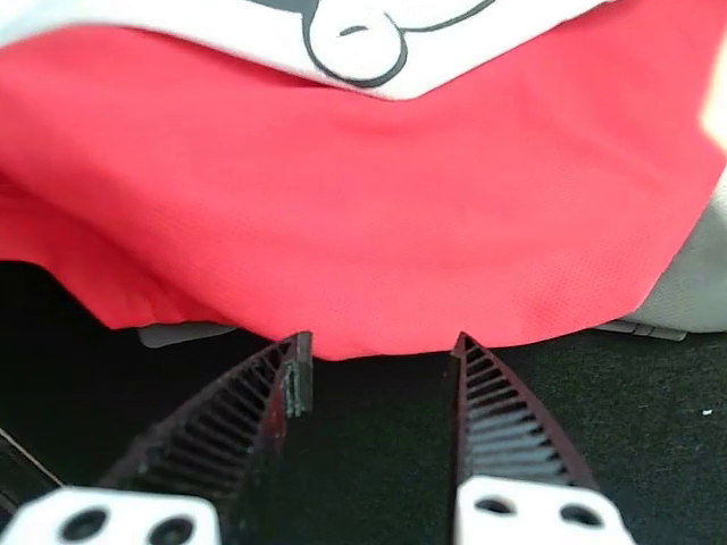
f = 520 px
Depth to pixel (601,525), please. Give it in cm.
The estimated depth of pixel (601,525) from the camera is 7.5 centimetres.
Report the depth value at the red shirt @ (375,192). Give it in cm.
The red shirt @ (375,192) is at a depth of 17.6 centimetres.
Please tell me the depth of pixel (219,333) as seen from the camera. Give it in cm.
Looking through the camera, pixel (219,333) is about 20.3 centimetres away.
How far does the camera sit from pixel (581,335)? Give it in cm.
Pixel (581,335) lies at roughly 19.3 centimetres from the camera.
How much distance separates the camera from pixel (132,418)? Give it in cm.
Measured from the camera, pixel (132,418) is 21.3 centimetres away.
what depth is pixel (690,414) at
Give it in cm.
The camera's distance to pixel (690,414) comes out to 19.9 centimetres.
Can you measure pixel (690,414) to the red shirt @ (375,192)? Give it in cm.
The estimated distance from the red shirt @ (375,192) to pixel (690,414) is 14.9 centimetres.
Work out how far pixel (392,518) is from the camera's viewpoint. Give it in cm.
The estimated depth of pixel (392,518) from the camera is 21.6 centimetres.
